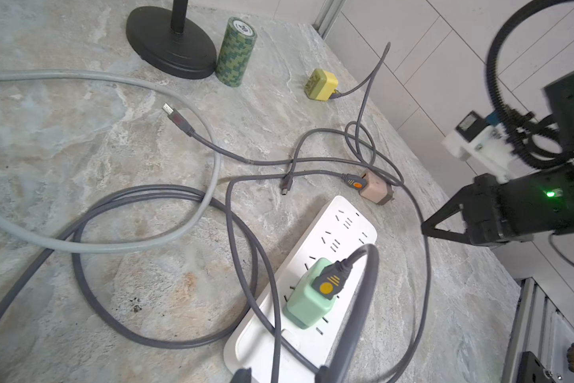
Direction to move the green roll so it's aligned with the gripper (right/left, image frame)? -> right
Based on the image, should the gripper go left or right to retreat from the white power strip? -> left
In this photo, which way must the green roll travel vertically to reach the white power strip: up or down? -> down
